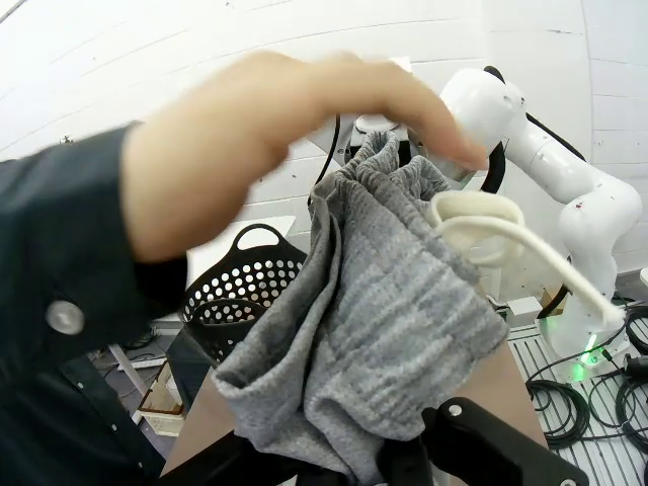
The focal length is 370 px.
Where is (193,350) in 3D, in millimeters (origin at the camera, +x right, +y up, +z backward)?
(-446, -356, -1181)

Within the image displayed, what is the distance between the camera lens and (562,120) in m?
1.481

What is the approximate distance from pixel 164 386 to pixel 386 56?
6.052 feet

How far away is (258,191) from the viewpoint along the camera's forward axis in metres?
1.763

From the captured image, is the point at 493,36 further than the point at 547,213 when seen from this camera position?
No

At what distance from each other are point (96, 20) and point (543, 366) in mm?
2379

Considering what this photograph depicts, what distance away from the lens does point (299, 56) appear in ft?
5.030

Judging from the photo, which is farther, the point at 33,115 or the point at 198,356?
the point at 33,115

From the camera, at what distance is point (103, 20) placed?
4.683ft

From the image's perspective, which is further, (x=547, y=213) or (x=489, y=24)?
(x=547, y=213)

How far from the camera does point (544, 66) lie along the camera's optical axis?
1.390 m

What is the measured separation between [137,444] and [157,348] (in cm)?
163.5

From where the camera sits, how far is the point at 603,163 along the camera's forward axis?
1538mm

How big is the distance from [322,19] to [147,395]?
1.940 meters

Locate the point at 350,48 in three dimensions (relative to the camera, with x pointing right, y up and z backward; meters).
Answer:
(0.127, 0.913, -1.505)

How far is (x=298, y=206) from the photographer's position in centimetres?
176.5

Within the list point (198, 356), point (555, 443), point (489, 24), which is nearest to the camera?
point (555, 443)

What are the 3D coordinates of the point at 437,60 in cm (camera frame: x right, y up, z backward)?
(53.6, 87.3, -149.9)

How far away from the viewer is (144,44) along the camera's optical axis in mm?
1500

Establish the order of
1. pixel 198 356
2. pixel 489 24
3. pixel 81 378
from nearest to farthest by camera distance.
pixel 81 378 → pixel 198 356 → pixel 489 24

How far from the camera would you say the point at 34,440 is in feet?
0.966

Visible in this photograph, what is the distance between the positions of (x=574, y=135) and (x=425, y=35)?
90.6 centimetres

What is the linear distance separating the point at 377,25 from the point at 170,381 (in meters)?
1.893
